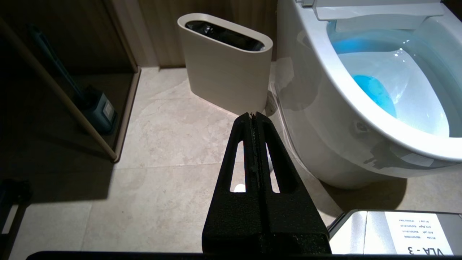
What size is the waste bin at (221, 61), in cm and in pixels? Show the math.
Actual size ≈ 31.0 cm
Edge pixels: (216, 104), (226, 20)
Size in the image = √((226 − 216)² + (104 − 20)²) = 85 px
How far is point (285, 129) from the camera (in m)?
0.885
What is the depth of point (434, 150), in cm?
37.5
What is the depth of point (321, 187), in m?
0.758
